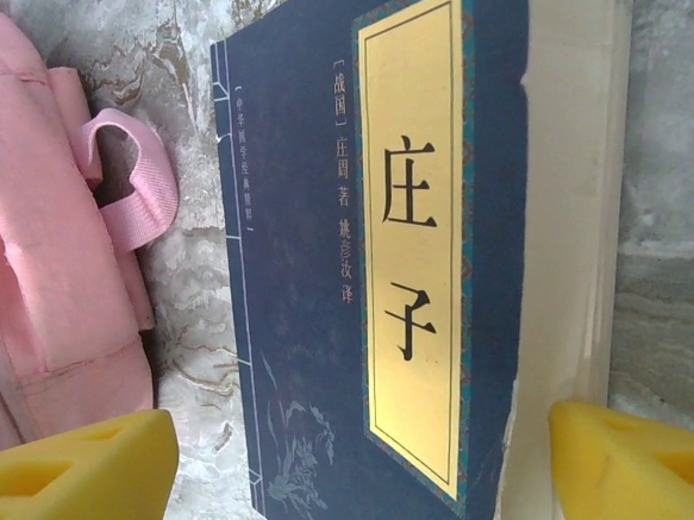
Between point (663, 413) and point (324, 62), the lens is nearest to point (663, 413).
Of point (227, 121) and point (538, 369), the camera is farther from point (227, 121).
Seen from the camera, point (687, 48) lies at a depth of 82 millimeters.
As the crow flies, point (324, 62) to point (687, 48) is 83 millimeters.
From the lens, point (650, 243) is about 92 millimeters away.
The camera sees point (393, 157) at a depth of 107 millimeters.
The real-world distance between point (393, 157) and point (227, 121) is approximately 85 millimeters.
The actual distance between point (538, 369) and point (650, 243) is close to 34 millimeters.
